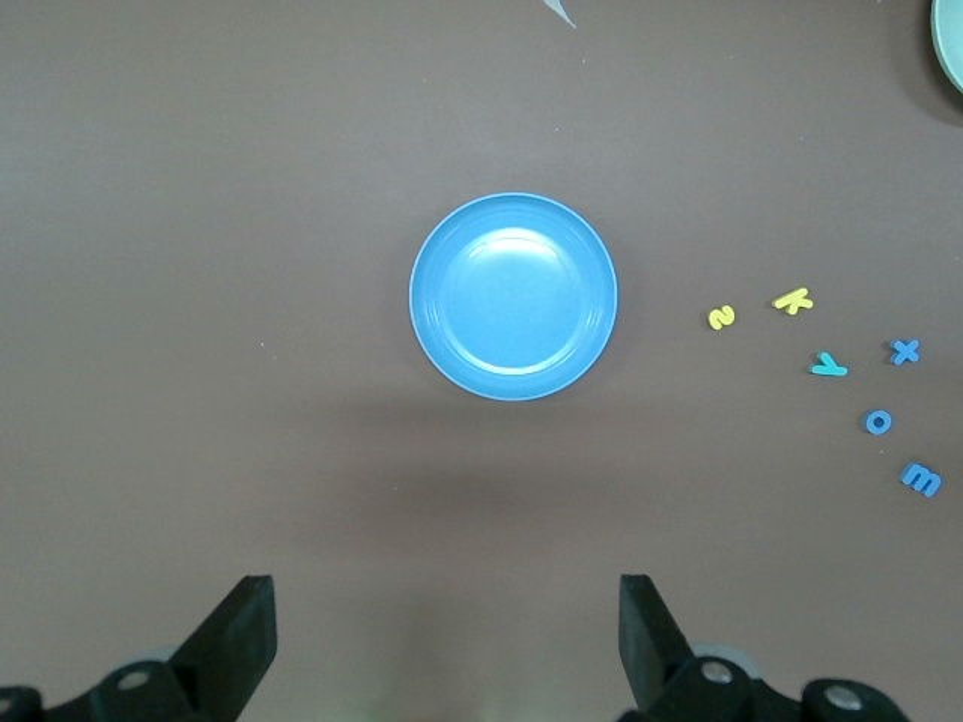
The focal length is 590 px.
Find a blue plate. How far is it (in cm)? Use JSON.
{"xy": [513, 300], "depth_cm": 57.0}
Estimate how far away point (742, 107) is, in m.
0.54
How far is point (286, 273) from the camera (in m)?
0.58
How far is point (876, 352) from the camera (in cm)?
58.0
